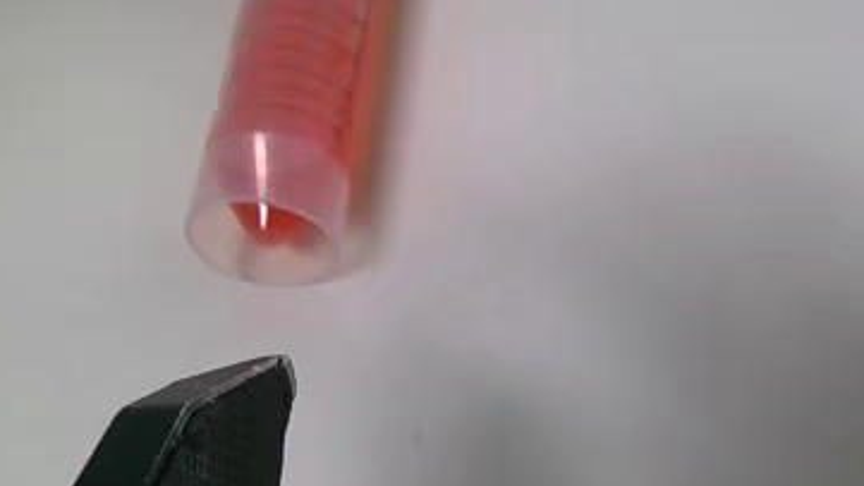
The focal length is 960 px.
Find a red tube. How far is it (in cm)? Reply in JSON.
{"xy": [309, 70], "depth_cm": 17.4}
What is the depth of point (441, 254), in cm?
17.4
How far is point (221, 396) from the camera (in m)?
0.082
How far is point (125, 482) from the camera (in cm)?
6.8
